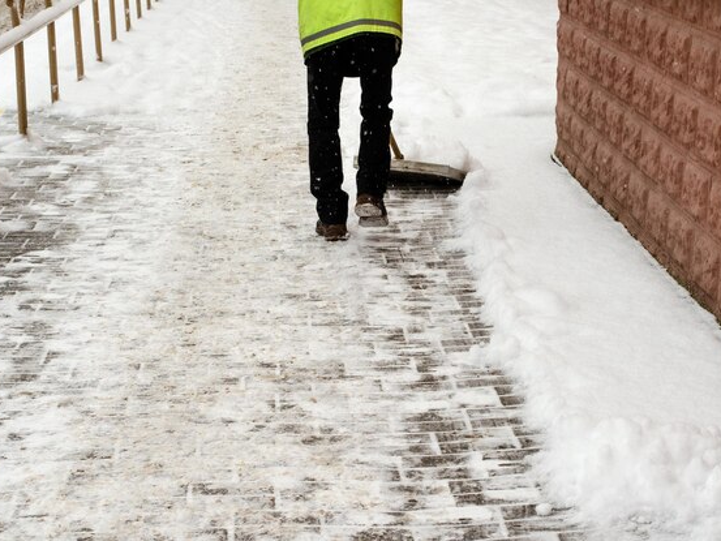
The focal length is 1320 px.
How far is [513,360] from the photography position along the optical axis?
488 centimetres

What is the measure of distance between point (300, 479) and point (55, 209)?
360cm

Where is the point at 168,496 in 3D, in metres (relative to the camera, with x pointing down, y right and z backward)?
(0.66, -0.56, -3.86)

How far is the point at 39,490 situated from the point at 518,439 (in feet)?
4.91

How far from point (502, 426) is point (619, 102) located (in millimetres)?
2943

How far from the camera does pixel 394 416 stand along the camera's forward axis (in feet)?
14.6

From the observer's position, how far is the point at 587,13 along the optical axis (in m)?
7.63

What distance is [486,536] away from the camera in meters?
3.66

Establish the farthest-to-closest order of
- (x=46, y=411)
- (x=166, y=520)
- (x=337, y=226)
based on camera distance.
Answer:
(x=337, y=226)
(x=46, y=411)
(x=166, y=520)

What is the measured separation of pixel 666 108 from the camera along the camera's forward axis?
591cm

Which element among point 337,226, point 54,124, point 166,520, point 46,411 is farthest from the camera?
point 54,124

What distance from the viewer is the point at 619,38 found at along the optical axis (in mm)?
6847

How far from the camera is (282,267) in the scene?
6.14 m

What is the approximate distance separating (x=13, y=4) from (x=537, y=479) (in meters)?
6.36

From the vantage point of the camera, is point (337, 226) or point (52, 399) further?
point (337, 226)

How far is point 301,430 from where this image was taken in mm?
4338

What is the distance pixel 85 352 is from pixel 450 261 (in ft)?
6.28

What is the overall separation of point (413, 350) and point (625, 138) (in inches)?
84.2

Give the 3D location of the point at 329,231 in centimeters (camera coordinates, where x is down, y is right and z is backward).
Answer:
(-19, -15, -653)

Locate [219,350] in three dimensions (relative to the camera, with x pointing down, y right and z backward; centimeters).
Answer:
(31, -54, -509)

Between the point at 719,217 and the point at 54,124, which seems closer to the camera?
the point at 719,217

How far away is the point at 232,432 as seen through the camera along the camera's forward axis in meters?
4.32

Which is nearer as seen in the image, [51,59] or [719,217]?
[719,217]
